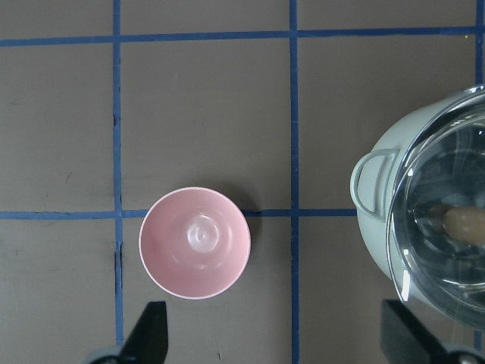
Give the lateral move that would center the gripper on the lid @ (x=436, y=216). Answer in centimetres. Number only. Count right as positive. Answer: +21.6
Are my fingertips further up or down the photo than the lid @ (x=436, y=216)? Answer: down
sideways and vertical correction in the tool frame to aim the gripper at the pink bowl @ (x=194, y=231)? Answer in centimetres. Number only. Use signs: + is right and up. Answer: (-8.0, -4.0)
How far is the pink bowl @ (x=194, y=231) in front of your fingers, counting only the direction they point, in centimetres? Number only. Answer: 30.5
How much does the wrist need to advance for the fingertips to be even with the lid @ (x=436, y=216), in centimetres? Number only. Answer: 25.5
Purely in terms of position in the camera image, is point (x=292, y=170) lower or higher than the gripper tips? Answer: higher
